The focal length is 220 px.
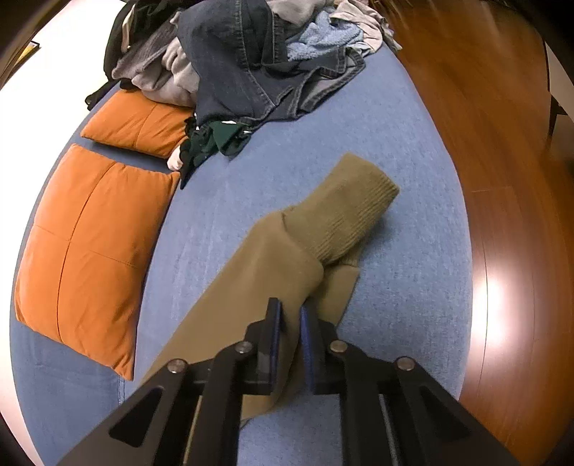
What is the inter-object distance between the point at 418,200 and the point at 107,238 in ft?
1.69

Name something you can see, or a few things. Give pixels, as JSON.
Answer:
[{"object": "wooden floor", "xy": [502, 179]}]

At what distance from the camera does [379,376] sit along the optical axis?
0.06 meters

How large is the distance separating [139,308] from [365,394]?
498 millimetres

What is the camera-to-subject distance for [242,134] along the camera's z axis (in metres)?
0.33

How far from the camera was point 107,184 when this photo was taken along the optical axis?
1.176 feet

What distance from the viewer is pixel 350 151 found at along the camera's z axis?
0.613 ft

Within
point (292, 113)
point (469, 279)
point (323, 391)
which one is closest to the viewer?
point (323, 391)

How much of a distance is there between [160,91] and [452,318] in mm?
739

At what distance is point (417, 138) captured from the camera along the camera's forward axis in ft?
0.48

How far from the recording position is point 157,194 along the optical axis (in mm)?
439

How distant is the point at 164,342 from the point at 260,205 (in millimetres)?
270

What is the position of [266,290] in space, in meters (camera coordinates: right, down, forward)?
(-0.013, 0.029, 0.134)

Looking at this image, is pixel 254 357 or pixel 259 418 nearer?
pixel 254 357

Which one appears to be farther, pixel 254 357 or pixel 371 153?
pixel 371 153

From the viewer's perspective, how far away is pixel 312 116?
246 millimetres

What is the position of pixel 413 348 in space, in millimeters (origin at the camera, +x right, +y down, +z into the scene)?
(76, 62, 104)

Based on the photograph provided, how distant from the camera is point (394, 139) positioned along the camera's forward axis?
6.30 inches
